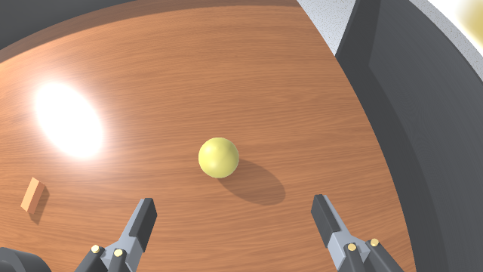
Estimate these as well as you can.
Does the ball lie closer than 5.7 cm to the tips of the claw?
no
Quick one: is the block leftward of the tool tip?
yes
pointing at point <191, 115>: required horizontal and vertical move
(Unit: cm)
5.4 left and 1.1 up
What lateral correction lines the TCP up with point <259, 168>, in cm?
3.1 right
